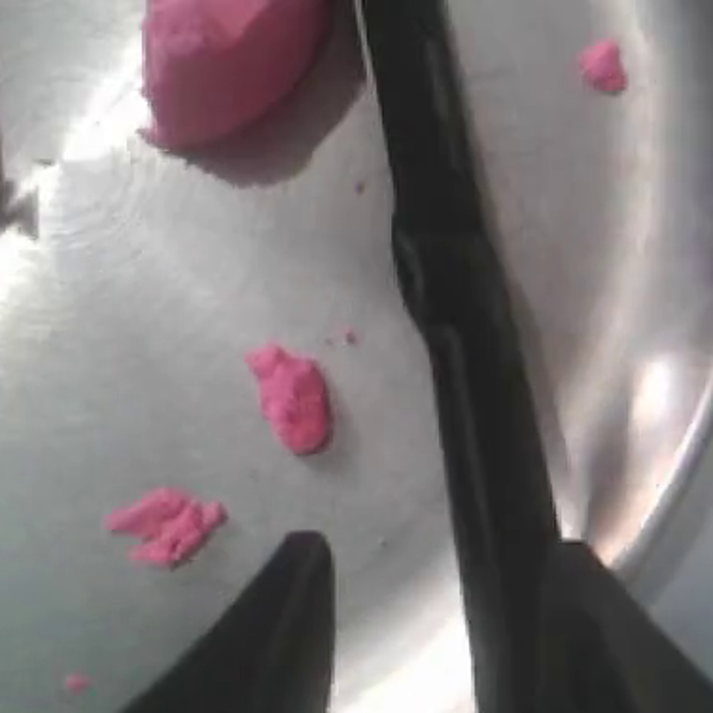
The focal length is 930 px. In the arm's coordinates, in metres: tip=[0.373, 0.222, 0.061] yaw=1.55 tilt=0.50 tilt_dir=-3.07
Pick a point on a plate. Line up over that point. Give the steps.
Plate: at (42, 367)
Where the gripper would land: (458, 632)
Error right in the picture ≈ -0.081 m
Error up in the picture ≈ 0.048 m
Picture right, in the arm's axes = (cos(yaw), sin(yaw)) = (cos(1.55), sin(1.55)) = (0.021, 1.000)
Picture up, in the arm's axes = (-sin(yaw), cos(yaw)) = (-1.000, 0.021)
Move = error right * picture right + error up * picture up = -0.081 * (0.021, 1.000) + 0.048 * (-1.000, 0.021) = (-0.050, -0.080) m
Target = tip + move = (0.373, 0.222) + (-0.050, -0.080) = (0.323, 0.142) m
Length of the move = sqrt((-0.050)^2 + (-0.080)^2) = 0.094 m
Lined up to begin with (within 0.02 m)? 0.094 >= 0.02, so no
